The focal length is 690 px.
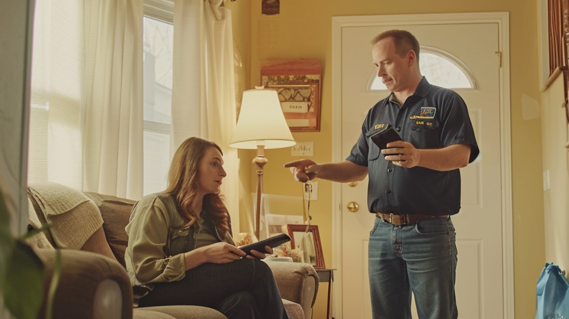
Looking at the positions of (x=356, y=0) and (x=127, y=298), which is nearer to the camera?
(x=127, y=298)

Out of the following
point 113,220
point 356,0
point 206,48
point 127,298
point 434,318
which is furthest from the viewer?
point 356,0

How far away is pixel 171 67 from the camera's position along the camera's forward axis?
3.77 m

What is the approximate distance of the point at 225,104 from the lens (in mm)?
4000

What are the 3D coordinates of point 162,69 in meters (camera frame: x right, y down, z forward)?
(-0.65, -0.48, 3.73)

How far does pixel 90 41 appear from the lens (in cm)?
307

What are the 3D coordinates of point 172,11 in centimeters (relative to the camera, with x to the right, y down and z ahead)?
(-60, -79, 373)

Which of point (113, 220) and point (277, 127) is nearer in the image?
point (113, 220)

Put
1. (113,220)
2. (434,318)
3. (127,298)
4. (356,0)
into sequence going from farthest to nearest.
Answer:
1. (356,0)
2. (113,220)
3. (434,318)
4. (127,298)

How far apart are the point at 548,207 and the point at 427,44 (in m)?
1.25

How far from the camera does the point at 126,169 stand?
3.11m

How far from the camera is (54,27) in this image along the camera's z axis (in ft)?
9.22

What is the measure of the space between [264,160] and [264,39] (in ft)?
3.36

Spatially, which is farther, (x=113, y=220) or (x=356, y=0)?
(x=356, y=0)

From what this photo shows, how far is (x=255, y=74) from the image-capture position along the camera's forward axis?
457 cm

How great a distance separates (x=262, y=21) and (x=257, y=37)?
0.11 m

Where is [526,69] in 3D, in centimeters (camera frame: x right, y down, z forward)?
(148, -55, 428)

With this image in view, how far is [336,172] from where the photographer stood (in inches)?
105

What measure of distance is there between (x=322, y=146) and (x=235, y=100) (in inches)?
25.6

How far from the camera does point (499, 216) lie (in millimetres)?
4170

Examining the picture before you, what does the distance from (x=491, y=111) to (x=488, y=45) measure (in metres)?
0.42

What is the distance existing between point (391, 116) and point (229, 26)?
5.55 ft

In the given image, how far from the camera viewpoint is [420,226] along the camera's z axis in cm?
234
